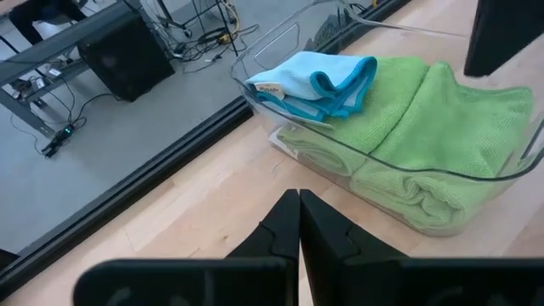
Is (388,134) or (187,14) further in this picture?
(187,14)

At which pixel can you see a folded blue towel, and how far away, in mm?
(319, 81), 251 mm

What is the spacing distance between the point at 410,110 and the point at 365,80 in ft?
0.169

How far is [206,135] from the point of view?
367mm

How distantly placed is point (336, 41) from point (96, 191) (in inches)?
68.89

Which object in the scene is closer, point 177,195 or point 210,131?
point 177,195

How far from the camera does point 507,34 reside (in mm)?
150

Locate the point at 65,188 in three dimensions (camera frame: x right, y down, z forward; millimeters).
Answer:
(-1353, 213, 1760)

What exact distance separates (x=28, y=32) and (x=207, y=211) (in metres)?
2.670

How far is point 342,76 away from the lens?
0.865 ft

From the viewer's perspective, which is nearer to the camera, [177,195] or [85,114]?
[177,195]

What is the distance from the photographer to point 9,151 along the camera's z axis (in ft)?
7.245

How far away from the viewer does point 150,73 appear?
217.7 cm

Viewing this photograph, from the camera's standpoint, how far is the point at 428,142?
0.820 ft

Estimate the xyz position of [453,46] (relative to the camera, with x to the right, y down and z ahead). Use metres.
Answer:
(0.246, -0.149, 0.373)

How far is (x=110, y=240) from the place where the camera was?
0.316 m

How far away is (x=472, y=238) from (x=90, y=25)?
7.943 ft

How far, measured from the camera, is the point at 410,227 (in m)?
0.241
